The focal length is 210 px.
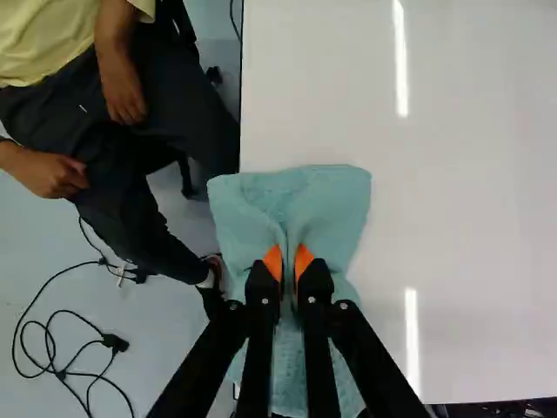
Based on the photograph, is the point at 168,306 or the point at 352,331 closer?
the point at 352,331

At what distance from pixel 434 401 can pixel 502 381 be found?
72mm

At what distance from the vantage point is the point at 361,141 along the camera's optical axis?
228mm

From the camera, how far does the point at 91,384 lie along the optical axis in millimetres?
1009

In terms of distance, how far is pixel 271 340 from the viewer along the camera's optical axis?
0.343 feet

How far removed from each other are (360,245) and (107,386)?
1502mm

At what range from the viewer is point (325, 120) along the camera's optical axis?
232mm

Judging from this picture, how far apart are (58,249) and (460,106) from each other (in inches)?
66.51

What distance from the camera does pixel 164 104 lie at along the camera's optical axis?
1.411 ft

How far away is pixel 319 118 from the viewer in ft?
0.763

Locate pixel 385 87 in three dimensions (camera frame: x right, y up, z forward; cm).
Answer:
(11.2, 14.7, 23.3)

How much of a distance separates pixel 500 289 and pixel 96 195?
0.711 meters

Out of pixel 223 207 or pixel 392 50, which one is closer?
pixel 223 207

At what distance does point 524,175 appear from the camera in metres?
0.216

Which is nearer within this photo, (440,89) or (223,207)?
(223,207)

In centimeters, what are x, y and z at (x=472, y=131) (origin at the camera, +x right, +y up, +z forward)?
(20.3, 9.5, 22.4)

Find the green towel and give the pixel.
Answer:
(300,205)

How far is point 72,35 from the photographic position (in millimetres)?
376
